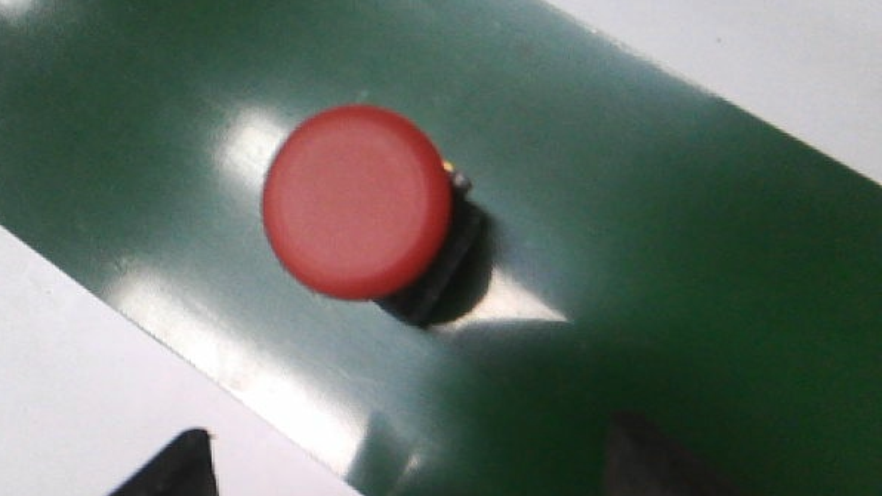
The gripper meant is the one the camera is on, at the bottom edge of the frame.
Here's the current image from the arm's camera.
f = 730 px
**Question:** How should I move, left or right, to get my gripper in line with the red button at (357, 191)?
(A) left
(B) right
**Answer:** (A) left

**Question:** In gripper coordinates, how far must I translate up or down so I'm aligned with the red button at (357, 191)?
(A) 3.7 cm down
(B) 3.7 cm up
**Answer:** (B) 3.7 cm up

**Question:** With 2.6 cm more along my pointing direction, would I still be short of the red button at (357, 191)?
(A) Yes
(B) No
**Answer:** (A) Yes

